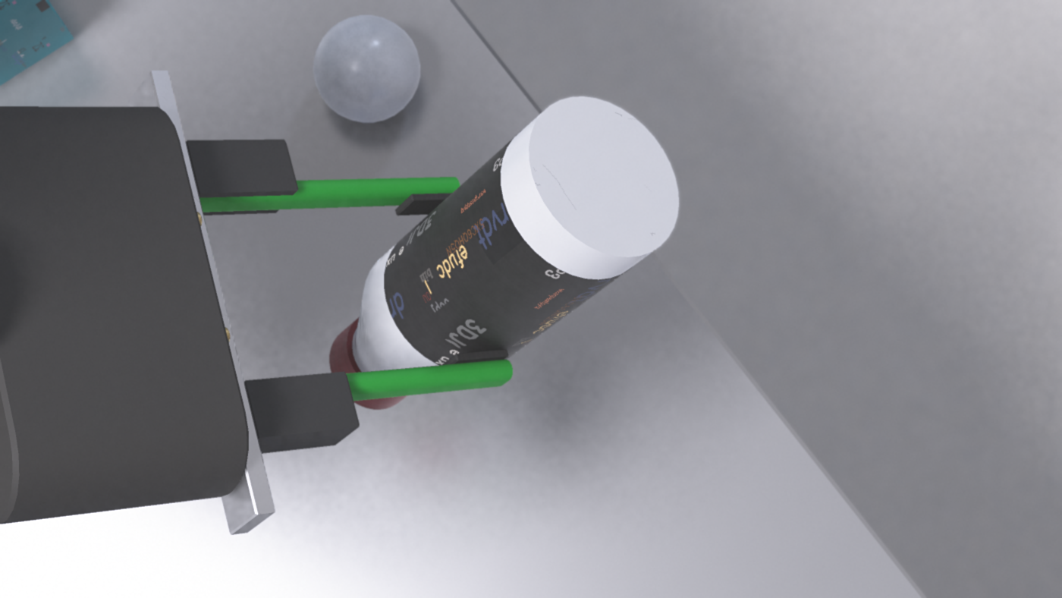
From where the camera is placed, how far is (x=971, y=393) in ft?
4.615

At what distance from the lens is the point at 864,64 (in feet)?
4.768

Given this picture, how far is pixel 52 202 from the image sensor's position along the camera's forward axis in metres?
0.504

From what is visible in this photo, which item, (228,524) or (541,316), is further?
(541,316)

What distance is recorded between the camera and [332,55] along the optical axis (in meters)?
0.766

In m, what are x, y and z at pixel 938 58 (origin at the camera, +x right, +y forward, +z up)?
(0.304, 1.454, 0.179)

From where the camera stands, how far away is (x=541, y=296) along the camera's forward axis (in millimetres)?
546

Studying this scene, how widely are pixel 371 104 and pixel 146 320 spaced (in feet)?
0.915

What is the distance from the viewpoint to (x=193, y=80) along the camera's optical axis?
80.5cm

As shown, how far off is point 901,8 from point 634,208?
978 millimetres

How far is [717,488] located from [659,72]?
2.376ft

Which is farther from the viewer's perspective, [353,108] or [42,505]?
[353,108]

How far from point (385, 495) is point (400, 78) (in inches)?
6.49

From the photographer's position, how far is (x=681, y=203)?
4.707ft

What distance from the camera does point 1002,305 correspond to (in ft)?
4.654

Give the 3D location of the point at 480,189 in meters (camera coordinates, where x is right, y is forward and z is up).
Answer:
(-0.014, 0.544, 0.031)

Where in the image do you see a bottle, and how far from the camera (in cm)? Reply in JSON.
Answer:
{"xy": [516, 243], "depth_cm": 53.3}

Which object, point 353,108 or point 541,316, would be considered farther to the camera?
point 353,108
